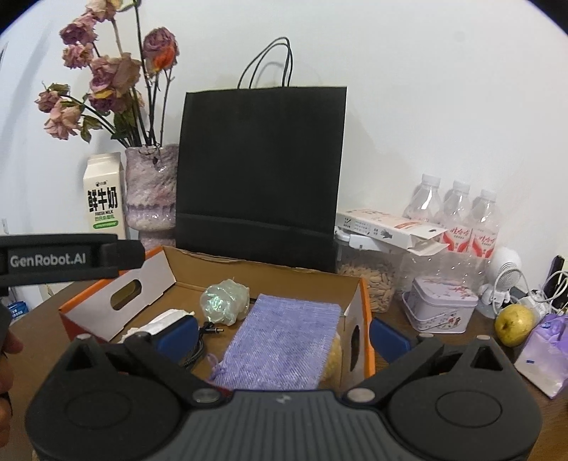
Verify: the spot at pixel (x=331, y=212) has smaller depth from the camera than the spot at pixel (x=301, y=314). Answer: No.
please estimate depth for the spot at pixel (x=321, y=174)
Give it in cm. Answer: 32.8 centimetres.
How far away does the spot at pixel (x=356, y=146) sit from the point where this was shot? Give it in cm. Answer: 41.3 centimetres.
